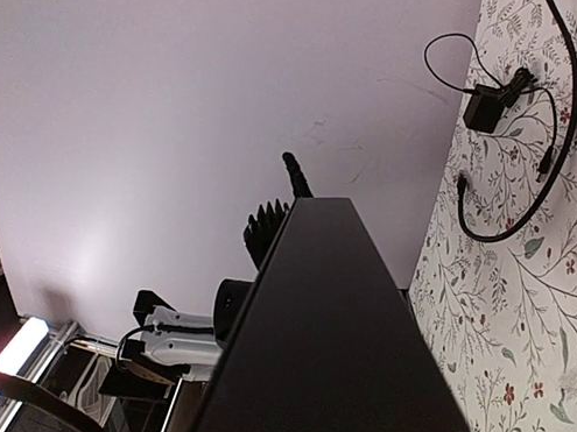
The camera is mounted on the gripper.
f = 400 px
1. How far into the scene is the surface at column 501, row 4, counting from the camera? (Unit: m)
About 0.395 m.
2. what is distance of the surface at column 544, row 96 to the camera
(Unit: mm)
About 304 mm.
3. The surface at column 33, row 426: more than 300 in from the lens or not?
No.
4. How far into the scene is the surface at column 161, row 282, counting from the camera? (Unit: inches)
About 31.1 in.
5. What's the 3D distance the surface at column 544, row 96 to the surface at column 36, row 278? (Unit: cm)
About 103.3 cm.
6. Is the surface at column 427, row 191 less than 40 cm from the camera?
No.
